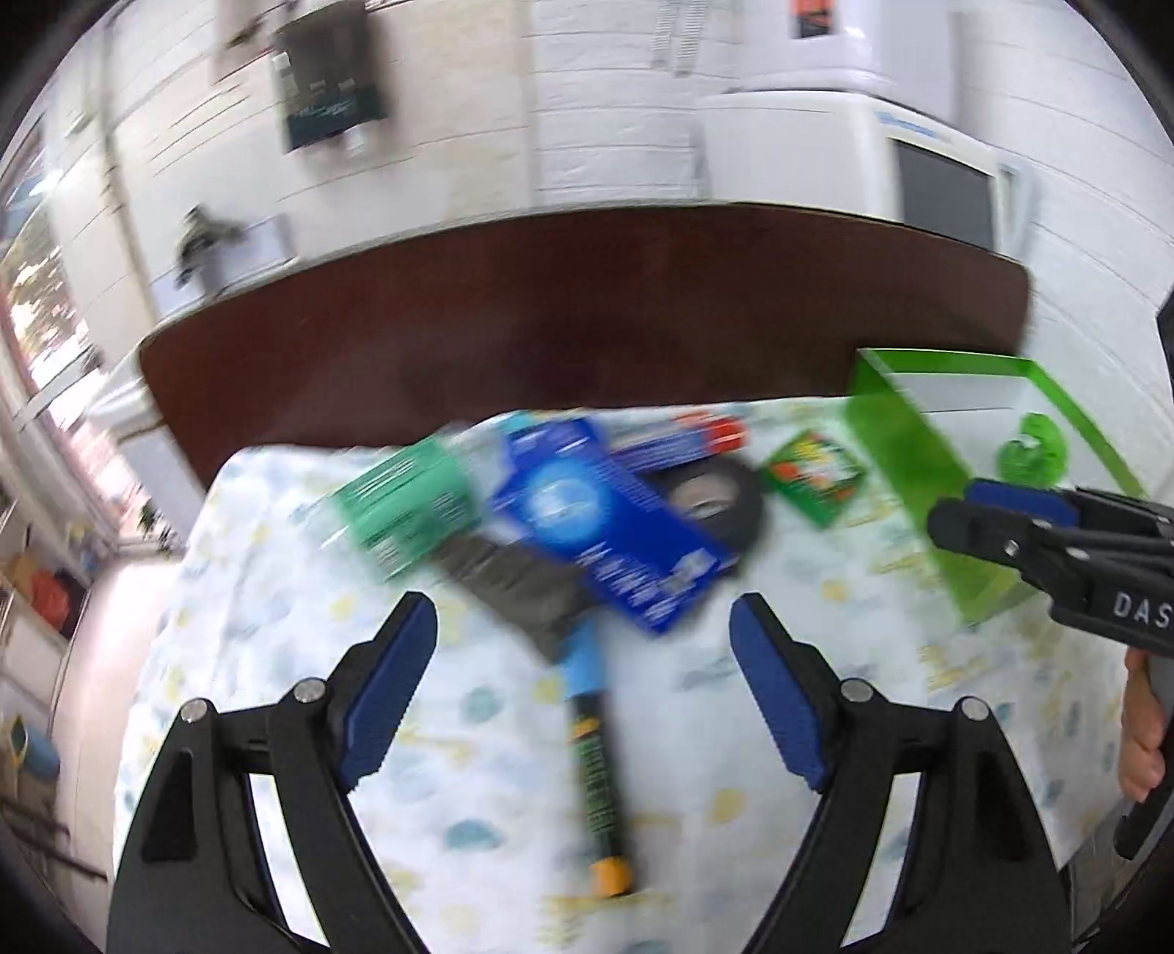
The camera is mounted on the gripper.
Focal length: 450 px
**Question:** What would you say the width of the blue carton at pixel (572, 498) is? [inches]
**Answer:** Close to 1.9 inches.

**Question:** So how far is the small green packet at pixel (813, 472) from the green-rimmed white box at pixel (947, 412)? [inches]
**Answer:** About 8.5 inches apart.

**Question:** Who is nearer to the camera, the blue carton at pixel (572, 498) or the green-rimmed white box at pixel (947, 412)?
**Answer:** The blue carton sits closer.

